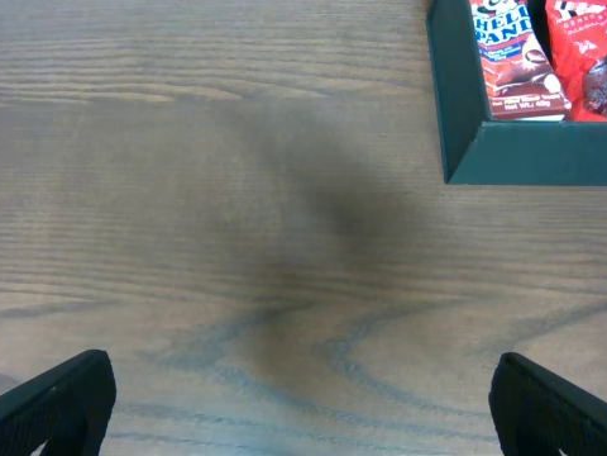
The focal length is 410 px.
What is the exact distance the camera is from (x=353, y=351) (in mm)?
277

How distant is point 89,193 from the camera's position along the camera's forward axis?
331 mm

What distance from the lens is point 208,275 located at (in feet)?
0.987

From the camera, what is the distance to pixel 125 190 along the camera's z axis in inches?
13.01

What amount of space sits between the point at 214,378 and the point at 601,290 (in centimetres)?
27.4

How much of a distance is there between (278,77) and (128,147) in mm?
145

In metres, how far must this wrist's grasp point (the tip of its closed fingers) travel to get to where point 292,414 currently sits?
0.189

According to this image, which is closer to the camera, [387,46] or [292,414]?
[292,414]

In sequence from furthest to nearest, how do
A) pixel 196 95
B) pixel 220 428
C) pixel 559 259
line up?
pixel 196 95 > pixel 559 259 > pixel 220 428

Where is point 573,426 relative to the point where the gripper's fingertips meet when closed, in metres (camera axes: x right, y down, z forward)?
(0.046, -0.001, -0.028)

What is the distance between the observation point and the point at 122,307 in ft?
0.964

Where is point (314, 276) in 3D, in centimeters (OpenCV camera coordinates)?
(0.8, 3.5, 29.7)

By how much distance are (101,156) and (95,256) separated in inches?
3.53

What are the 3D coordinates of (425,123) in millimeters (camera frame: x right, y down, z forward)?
(102, -87, 344)

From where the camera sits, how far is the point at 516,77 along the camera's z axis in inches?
11.48

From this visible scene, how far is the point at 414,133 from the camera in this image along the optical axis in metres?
0.341

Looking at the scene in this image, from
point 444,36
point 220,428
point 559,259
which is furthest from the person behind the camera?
point 444,36

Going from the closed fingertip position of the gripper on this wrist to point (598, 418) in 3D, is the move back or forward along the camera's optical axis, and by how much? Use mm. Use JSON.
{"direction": "back", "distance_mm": 31}

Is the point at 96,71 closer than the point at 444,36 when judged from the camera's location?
No

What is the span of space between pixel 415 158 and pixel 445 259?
8.6cm

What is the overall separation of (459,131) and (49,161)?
1.088 ft

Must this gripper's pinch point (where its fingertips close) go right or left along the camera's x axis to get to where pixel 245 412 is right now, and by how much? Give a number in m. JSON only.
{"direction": "left", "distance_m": 0.035}

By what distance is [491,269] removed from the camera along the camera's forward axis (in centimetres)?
29.5

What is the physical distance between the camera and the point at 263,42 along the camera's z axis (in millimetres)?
386

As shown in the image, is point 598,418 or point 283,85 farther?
point 283,85

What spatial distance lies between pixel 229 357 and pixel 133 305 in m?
0.081

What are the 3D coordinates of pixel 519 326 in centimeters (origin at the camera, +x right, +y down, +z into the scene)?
(14.7, 6.7, 27.9)
